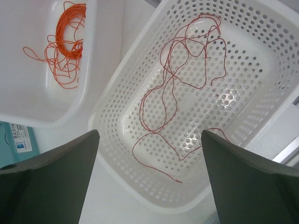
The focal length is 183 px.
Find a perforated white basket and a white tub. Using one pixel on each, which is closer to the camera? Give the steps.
Perforated white basket: pixel (108, 140), depth ≈ 37.1 cm
White tub: pixel (89, 70), depth ≈ 26.9 cm
Comparison: 26.9 < 37.1
Answer: white tub
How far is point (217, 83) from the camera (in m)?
0.339
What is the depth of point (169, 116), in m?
0.372
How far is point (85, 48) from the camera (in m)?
0.269
